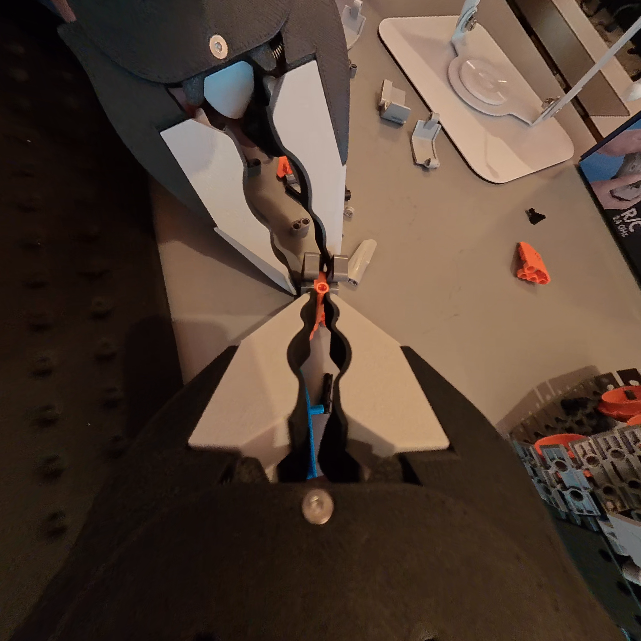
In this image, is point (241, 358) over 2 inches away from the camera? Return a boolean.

True

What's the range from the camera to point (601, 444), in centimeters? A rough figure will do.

14 centimeters

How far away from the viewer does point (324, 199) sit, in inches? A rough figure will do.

5 inches

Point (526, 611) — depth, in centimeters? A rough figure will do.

4 centimeters

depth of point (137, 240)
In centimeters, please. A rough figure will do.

15 centimeters

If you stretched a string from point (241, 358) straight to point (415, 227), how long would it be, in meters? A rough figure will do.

0.19 meters

